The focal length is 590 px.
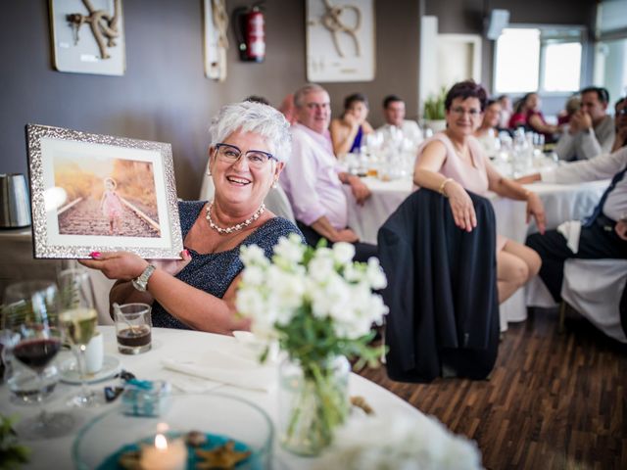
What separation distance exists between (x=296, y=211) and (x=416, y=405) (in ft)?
4.90

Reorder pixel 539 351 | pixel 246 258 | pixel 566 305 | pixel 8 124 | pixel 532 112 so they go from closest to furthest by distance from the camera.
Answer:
1. pixel 246 258
2. pixel 8 124
3. pixel 539 351
4. pixel 566 305
5. pixel 532 112

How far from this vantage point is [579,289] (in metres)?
3.70

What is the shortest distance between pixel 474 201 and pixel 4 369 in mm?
2000

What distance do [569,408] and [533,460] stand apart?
57cm

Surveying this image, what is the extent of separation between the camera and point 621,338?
358 centimetres

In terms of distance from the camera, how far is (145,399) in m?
1.04

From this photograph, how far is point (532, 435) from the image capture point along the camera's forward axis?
8.39ft

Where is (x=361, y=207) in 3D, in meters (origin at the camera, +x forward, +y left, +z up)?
(4.14, -0.33, 0.19)

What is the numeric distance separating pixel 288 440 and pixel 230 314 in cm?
70

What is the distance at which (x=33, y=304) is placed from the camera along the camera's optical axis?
3.58 ft

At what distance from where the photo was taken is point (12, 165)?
273 centimetres

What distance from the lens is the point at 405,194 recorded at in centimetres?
393

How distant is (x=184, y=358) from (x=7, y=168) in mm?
1804

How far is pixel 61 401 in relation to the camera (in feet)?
3.87

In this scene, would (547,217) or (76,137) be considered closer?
(76,137)

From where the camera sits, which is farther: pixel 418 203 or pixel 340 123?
pixel 340 123

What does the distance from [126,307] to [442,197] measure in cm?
164

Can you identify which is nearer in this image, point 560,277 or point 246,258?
point 246,258

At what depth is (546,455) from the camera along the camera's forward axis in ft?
7.84

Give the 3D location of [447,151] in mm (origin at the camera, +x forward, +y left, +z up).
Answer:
(3303, -743, 466)

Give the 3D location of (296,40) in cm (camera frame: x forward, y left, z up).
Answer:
(685, 20, 224)

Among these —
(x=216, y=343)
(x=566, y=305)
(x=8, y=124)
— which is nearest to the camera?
(x=216, y=343)
